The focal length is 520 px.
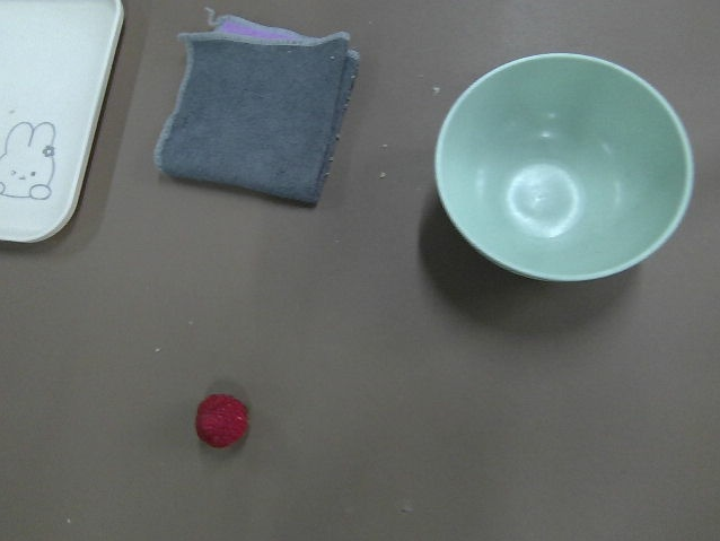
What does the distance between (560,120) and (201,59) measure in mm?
261

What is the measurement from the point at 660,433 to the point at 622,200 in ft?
0.45

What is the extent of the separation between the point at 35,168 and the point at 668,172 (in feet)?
1.43

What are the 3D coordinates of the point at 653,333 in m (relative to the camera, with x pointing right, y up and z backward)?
(0.175, -0.038, -0.311)

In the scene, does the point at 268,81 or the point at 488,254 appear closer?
the point at 488,254

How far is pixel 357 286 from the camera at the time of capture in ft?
1.13

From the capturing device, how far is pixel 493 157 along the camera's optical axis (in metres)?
0.33

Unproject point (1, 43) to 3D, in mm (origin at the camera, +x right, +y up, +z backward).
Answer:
(-300, 190, -435)

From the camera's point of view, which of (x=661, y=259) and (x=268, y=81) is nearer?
(x=661, y=259)

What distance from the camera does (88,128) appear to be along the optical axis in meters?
0.39

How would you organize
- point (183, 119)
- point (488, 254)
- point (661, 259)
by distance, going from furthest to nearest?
point (183, 119)
point (661, 259)
point (488, 254)

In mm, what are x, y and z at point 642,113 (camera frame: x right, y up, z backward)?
(160, 89, -294)

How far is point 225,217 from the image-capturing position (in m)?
0.37

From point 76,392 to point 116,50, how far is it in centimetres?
26.7

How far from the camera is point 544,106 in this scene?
12.72 inches

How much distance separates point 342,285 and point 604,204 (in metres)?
0.17

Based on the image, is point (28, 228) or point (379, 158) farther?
point (28, 228)

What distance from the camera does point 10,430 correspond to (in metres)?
0.35

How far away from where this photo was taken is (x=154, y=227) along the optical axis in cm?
37.6

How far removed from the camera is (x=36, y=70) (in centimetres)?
42.3

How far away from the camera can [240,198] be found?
37.1 cm

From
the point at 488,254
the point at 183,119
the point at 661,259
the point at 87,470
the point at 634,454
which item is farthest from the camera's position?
the point at 183,119

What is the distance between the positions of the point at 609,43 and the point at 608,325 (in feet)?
0.64
